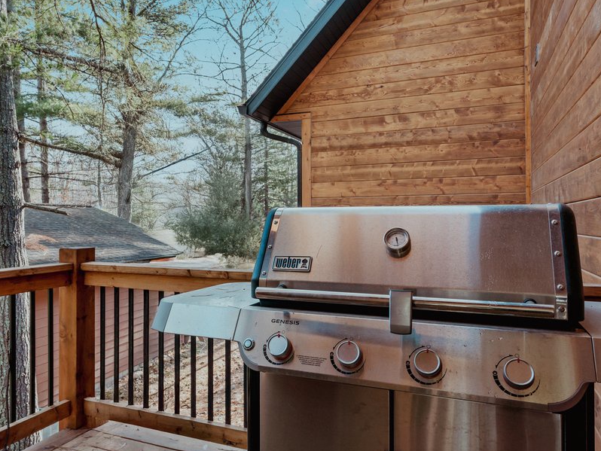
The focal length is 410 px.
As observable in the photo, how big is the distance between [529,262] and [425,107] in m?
3.37

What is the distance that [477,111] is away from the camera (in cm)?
389

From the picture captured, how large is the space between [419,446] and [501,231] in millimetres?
565

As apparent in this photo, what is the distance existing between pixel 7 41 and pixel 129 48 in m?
1.45

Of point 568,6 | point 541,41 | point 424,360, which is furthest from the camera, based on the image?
point 541,41

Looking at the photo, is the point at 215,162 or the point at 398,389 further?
the point at 215,162

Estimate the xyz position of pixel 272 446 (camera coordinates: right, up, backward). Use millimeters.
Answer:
(-84, -634, -1175)

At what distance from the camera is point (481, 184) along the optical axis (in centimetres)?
387

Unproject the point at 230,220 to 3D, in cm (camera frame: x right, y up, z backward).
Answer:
(-191, 12, -1083)

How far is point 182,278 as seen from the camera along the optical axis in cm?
225

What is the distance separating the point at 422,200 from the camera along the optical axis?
4.04 m

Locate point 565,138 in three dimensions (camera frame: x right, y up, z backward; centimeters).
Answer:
(141, 47, -227)

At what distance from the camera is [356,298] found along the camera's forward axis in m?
1.07

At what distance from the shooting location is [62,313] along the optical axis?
8.05 ft

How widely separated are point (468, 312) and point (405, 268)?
0.17 metres

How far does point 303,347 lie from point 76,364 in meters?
2.08

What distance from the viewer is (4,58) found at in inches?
165

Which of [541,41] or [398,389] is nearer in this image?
[398,389]

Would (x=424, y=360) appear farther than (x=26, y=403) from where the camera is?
No

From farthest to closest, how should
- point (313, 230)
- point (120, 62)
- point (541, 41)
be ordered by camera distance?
point (120, 62)
point (541, 41)
point (313, 230)

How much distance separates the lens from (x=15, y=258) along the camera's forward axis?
4.53m

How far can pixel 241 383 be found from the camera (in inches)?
283

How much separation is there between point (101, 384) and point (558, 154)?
10.2ft
